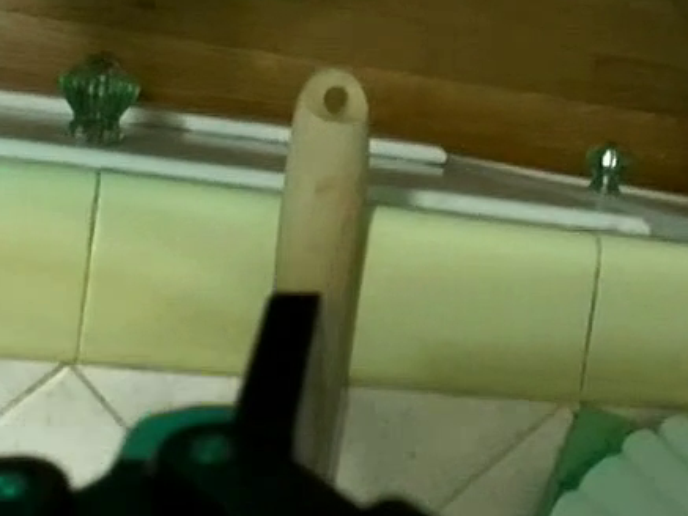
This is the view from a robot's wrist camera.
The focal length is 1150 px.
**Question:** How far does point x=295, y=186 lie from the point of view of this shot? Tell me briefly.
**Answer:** Roughly 31.2 cm.

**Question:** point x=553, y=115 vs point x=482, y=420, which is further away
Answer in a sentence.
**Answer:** Point x=553, y=115 is deeper.

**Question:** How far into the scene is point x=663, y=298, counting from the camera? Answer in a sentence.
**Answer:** It's roughly 35.7 cm from the lens.

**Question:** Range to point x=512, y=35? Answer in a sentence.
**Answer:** Its depth is about 122.1 cm.

